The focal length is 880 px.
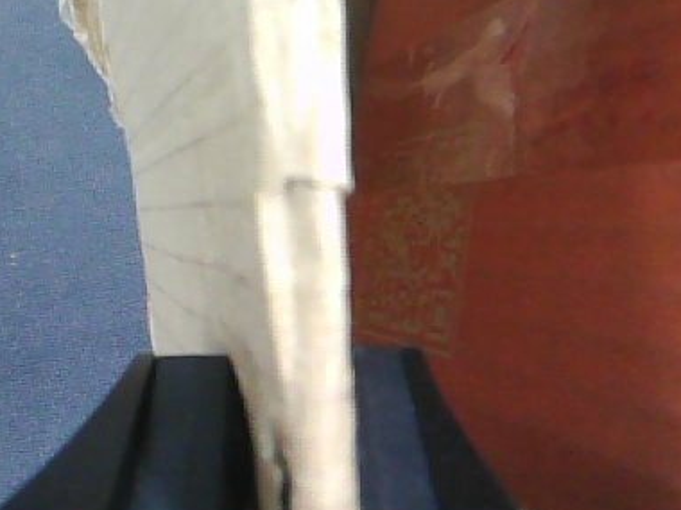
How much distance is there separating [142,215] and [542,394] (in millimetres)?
82

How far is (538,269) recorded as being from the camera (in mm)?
153

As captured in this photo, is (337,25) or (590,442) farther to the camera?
(590,442)

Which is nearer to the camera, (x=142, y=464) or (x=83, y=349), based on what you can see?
(x=142, y=464)

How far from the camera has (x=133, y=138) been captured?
0.165 metres

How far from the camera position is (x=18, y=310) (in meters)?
0.497

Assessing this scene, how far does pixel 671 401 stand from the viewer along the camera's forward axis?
12.5 cm

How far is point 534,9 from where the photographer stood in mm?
159

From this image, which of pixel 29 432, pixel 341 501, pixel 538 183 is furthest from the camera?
pixel 29 432

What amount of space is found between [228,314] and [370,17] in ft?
0.536

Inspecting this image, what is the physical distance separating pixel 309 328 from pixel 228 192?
0.071 ft

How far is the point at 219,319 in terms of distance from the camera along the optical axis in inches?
4.09

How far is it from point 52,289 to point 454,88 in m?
0.373

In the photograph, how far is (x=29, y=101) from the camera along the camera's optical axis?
53.1cm

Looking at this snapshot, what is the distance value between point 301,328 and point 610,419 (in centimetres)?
7.5

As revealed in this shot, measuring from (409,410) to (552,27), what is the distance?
8.8 centimetres

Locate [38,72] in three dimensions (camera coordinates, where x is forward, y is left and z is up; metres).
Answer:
(0.535, 0.189, 0.114)

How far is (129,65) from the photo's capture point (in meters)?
0.150

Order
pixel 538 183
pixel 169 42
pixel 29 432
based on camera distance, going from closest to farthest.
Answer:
pixel 169 42 → pixel 538 183 → pixel 29 432

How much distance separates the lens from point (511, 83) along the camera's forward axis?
0.163m

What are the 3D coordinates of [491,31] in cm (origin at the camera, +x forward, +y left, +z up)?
(17.0, -2.9, 4.3)

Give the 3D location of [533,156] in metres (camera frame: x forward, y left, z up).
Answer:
(0.156, -0.033, 0.017)
